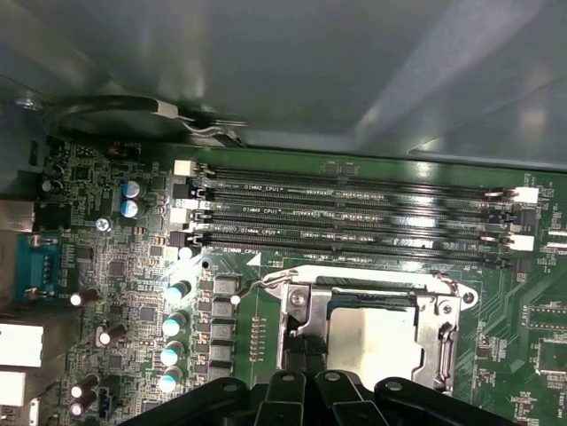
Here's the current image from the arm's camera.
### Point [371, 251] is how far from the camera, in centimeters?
16.7 cm

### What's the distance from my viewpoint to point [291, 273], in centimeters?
16.7 cm

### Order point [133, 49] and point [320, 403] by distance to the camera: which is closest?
point [133, 49]

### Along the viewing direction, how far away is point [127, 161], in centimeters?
16.8 cm

